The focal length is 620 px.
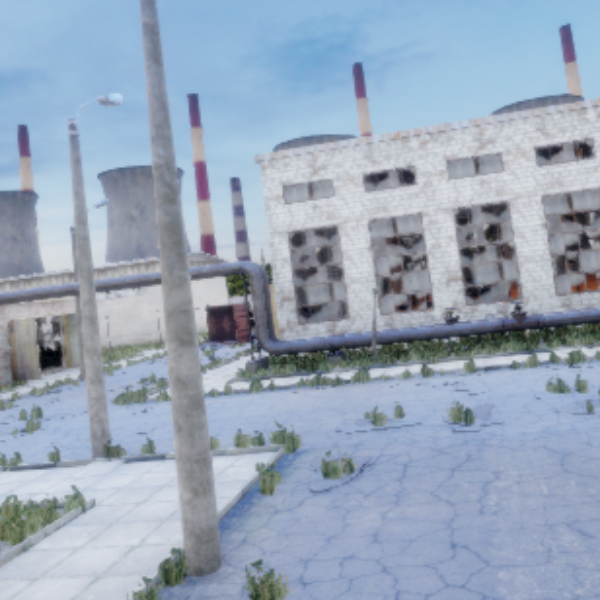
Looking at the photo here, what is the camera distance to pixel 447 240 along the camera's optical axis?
1258 inches

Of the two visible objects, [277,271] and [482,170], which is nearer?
[277,271]

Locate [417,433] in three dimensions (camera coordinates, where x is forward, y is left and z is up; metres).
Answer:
(15.05, -2.85, -3.08)

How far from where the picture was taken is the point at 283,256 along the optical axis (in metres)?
34.3

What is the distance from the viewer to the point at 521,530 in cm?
895

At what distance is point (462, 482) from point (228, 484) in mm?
4736

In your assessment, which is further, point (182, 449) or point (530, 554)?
point (182, 449)

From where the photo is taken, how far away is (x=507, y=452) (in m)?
12.6

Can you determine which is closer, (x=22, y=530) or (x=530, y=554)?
(x=530, y=554)

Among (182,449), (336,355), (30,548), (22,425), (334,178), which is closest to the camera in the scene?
(182,449)

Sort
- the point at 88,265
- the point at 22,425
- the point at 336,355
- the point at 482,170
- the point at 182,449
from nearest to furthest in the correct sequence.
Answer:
1. the point at 182,449
2. the point at 88,265
3. the point at 22,425
4. the point at 336,355
5. the point at 482,170

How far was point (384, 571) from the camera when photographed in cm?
839

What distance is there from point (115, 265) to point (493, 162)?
3590 centimetres

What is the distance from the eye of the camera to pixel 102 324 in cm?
6112

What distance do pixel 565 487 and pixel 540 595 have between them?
136 inches

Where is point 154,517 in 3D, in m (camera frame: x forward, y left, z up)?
(11.87, 2.53, -3.80)

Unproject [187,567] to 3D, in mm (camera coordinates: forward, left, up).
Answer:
(9071, 1474, -3575)

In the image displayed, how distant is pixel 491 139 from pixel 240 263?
14398mm

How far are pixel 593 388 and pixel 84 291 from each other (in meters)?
14.0

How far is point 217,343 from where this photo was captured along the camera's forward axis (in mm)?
51804

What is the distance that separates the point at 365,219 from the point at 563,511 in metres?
24.8

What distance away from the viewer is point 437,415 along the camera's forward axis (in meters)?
16.5

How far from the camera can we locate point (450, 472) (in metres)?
11.9
